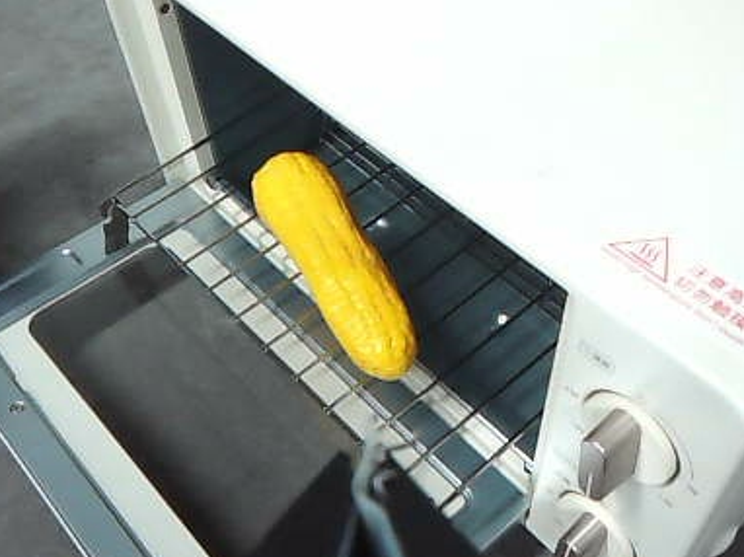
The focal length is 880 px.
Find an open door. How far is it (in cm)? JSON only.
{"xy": [59, 425], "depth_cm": 47.1}
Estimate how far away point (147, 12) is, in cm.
42.8
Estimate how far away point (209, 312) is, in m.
0.521
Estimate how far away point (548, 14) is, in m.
0.347
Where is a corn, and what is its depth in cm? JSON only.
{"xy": [334, 263], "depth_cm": 39.2}
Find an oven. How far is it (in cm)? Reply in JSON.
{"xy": [548, 55], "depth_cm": 33.1}
